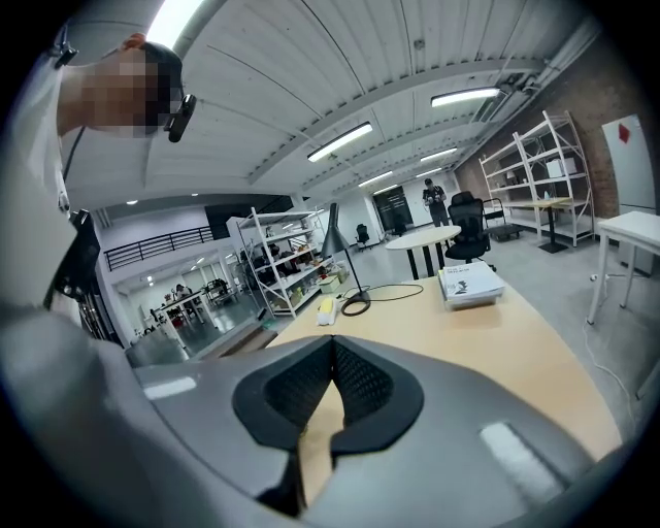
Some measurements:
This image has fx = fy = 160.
| estimated depth of the point at 471,319 | 1.2 feet |
| the point at 228,133 z distance from camera | 4.5 feet |
| measured depth of the point at 366,119 | 6.5 feet |
| nearer of the point at 321,298 and the point at 246,340 | the point at 321,298 |
| the point at 277,328 camera distance | 7.3 feet |
